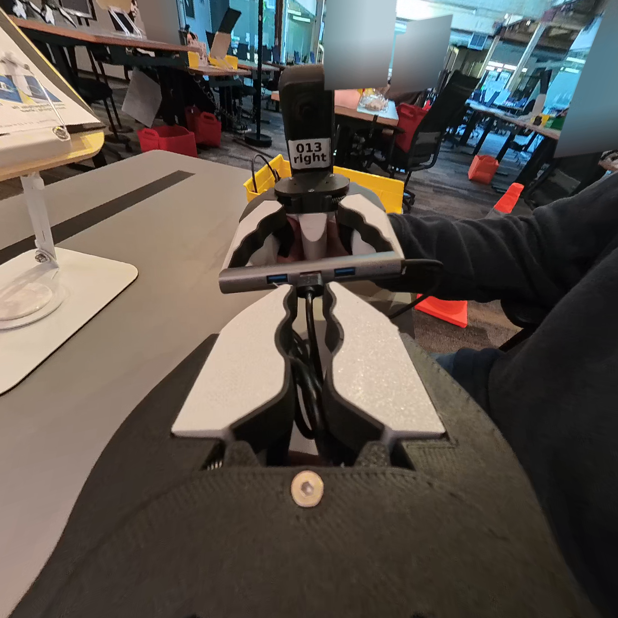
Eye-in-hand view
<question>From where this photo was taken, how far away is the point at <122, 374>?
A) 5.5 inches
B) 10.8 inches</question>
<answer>B) 10.8 inches</answer>
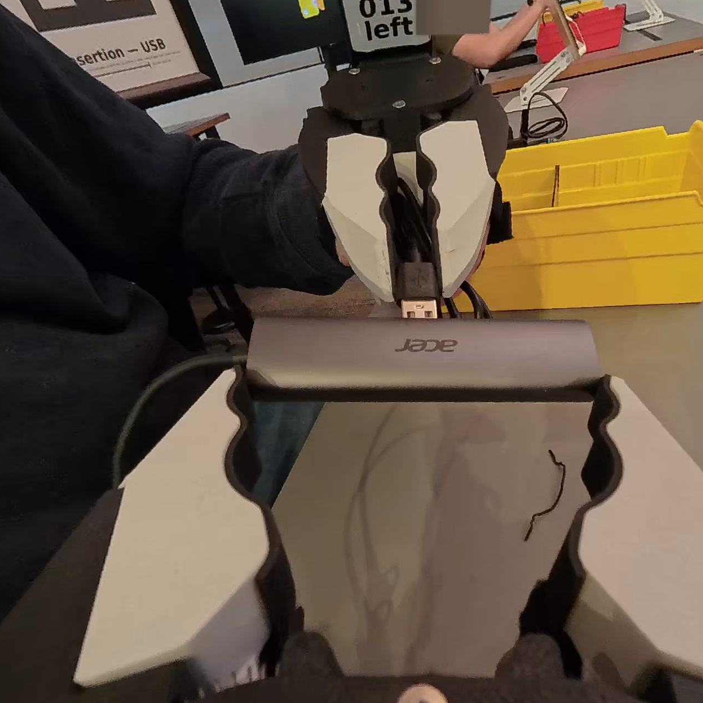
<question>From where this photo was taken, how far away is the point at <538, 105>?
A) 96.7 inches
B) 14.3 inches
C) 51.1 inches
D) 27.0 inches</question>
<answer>C) 51.1 inches</answer>
